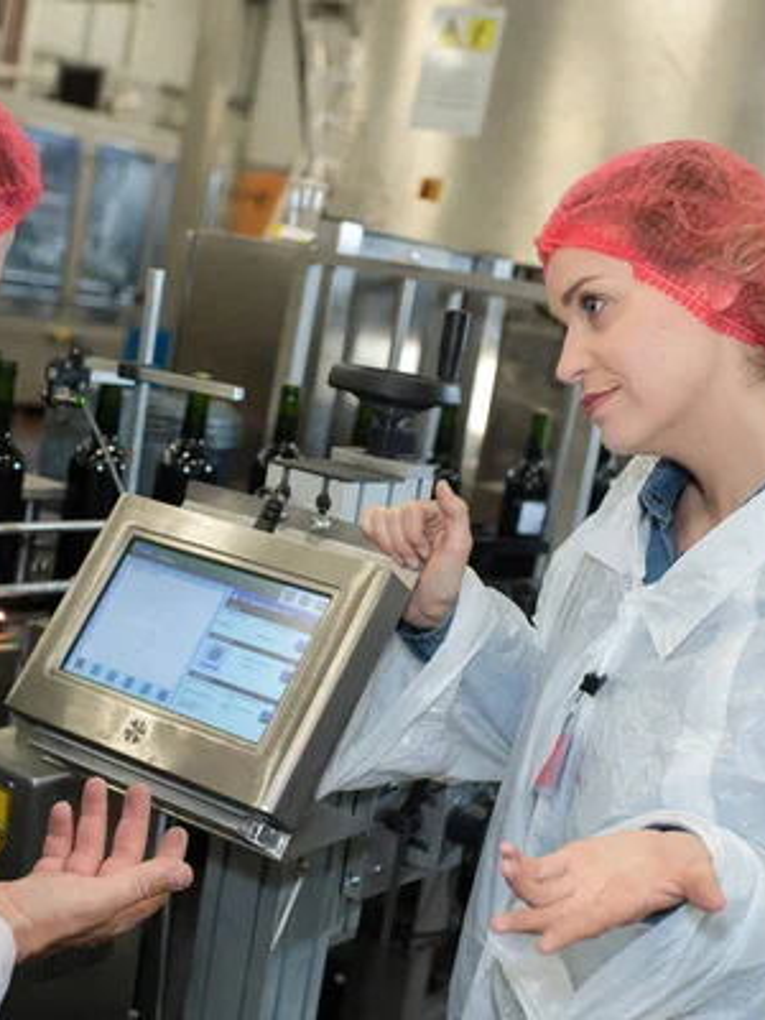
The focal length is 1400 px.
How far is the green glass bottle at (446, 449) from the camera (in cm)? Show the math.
Opposite edges: (455, 406), (456, 492)
True size ≈ 15.2 cm
Size in pixels = √((456 − 455)² + (492 − 406)²) = 86 px
Depth = focal length × true size / size in pixels = 1400 × 15.2 / 86 = 247.4 cm
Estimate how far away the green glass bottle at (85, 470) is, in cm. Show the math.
Opposite edges: (103, 384), (71, 577)
True size ≈ 30.8 cm
Size in pixels = √((103 − 71)² + (577 − 384)²) = 196 px
Depth = focal length × true size / size in pixels = 1400 × 30.8 / 196 = 220.0 cm
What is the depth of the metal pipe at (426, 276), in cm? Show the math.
Opposite edges: (307, 257), (546, 294)
True size ≈ 38.3 cm
Size in pixels = √((546 − 307)² + (294 − 257)²) = 242 px
Depth = focal length × true size / size in pixels = 1400 × 38.3 / 242 = 221.6 cm
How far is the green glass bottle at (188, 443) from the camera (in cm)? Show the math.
Opposite edges: (208, 397), (162, 501)
True size ≈ 18.6 cm
Size in pixels = √((208 − 162)² + (501 − 397)²) = 114 px
Depth = focal length × true size / size in pixels = 1400 × 18.6 / 114 = 228.4 cm
